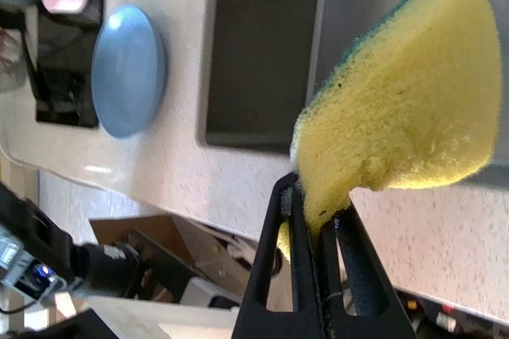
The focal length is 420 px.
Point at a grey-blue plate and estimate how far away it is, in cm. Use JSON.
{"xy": [128, 69], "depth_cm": 66.1}
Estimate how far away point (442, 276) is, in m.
0.345
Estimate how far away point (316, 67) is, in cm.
69.1
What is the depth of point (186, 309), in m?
0.437
